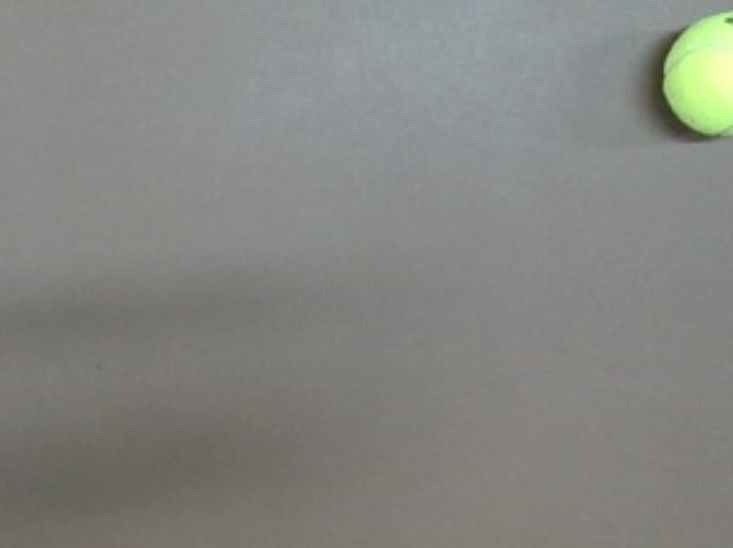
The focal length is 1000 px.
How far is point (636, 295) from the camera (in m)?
0.599
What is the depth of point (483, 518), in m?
0.626
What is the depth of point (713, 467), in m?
0.619
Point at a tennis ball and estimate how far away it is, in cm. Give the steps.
Position in the image: (729, 72)
Edge pixels: (729, 14), (729, 134)
Apparent size = 134 - 14 = 120 px
True size ≈ 6.4 cm
Depth = focal length · true size / apparent size = 1000 · 6.4 / 120 = 53.3 cm
